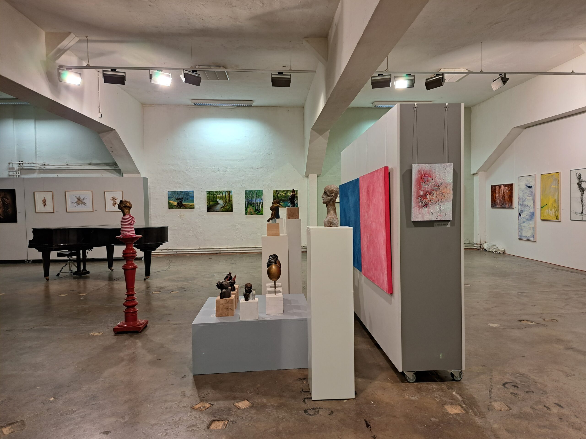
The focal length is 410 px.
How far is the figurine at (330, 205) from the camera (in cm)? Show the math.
Edge pixels: (330, 184), (330, 227)
Actual size ≈ 31.3 cm
Size in pixels = 227 - 184 = 43 px
Distance from the camera = focal length * actual size / size in pixels = 410 * 31.3 / 43 = 298.4 cm
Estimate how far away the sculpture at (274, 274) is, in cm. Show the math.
Edge pixels: (274, 254), (274, 294)
Actual size ≈ 35.7 cm
Size in pixels = 294 - 254 = 40 px
Distance from the camera = focal length * actual size / size in pixels = 410 * 35.7 / 40 = 365.9 cm
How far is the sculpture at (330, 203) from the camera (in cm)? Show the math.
Edge pixels: (330, 184), (330, 227)
Actual size ≈ 31.4 cm
Size in pixels = 227 - 184 = 43 px
Distance from the camera = focal length * actual size / size in pixels = 410 * 31.4 / 43 = 299.4 cm
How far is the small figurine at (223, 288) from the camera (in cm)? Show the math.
Edge pixels: (221, 280), (226, 298)
Actual size ≈ 16.2 cm
Size in pixels = sqrt((226 - 221)^2 + (298 - 280)^2) = 19 px
Distance from the camera = focal length * actual size / size in pixels = 410 * 16.2 / 19 = 349.6 cm
